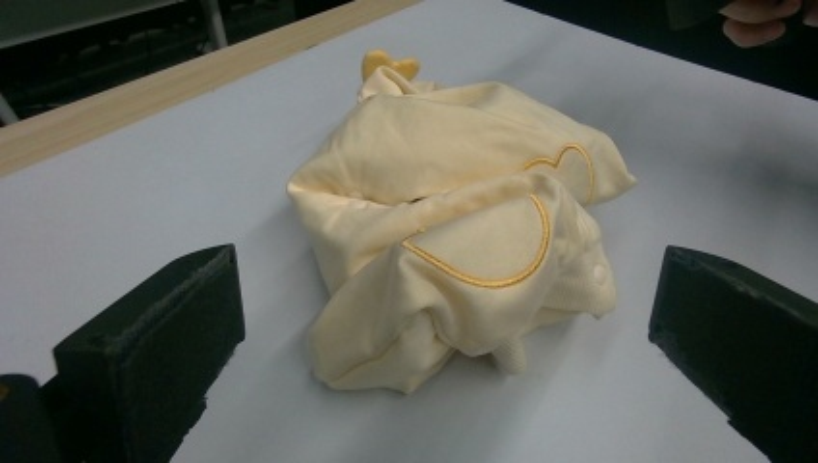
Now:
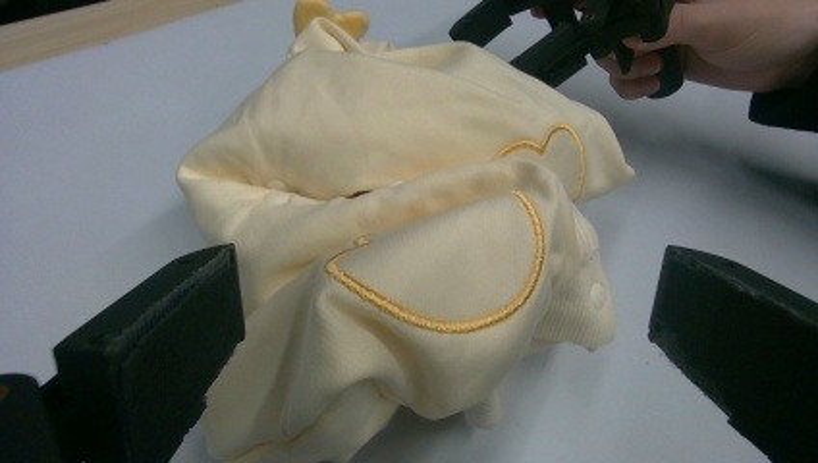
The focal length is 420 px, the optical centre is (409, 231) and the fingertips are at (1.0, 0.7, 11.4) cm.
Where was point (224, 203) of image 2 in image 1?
[322, 208]
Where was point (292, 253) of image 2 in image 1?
[373, 241]
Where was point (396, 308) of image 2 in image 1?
[447, 267]
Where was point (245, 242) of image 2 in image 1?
[339, 234]
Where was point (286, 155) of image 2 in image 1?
[364, 173]
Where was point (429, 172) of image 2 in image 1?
[468, 183]
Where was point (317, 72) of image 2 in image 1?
[385, 112]
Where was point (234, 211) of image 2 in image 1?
[329, 213]
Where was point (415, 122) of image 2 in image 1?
[458, 147]
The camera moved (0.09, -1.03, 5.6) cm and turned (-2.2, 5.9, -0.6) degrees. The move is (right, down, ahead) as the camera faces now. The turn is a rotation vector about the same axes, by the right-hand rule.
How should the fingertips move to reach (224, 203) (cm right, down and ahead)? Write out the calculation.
Match in image 1: (322, 208)
Lens distortion: small
Without the rotation = (322, 208) rotated by (2.2, -5.9, 0.6) degrees = (276, 190)
Disparity in x = 276 − 224 = 52 px
Pixels from centre = 276 − 409 = -133 px
Depth = (focal length × move right − pixels from centre × move ahead) / disparity = (420 × 0.09 − (-133) × 5.6) / 52 = (37.8 − (-744.8)) / 52 = 782.6 / 52 = 15.1 cm
Right of the camera = (x − centre x) × depth / focal length = (224 − 409) × 15.1 / 420 = -6.7 cm
Down from the camera = (y − centre y) × depth / focal length = (203 − 231) × 15.1 / 420 = -1.0 cm
Offset = (right, down, depth) − fingertips = (-6.7, -1.0, 15.1) − (1.0, 0.7, 11.4) = (-7.7, -1.7, 3.7) cm
Is that point where the fingertips would close? no
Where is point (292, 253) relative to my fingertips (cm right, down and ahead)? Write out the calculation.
Match in image 1: (373, 241)
Lens distortion: small
Without the rotation = (373, 241) rotated by (2.2, -5.9, 0.6) degrees = (329, 224)
Disparity in x = 329 − 292 = 37 px
Pixels from centre = 329 − 409 = -80 px
Depth = (focal length × move right − pixels from centre × move ahead) / disparity = (420 × 0.09 − (-80) × 5.6) / 37 = (37.8 − (-448)) / 37 = 485.8 / 37 = 13.1 cm
Right of the camera = (x − centre x) × depth / focal length = (292 − 409) × 13.1 / 420 = -3.6 cm
Down from the camera = (y − centre y) × depth / focal length = (253 − 231) × 13.1 / 420 = 0.7 cm
Offset = (right, down, depth) − fingertips = (-3.6, 0.7, 13.1) − (1.0, 0.7, 11.4) = (-4.6, 0.0, 1.7) cm
Is that point where the fingertips would close? no
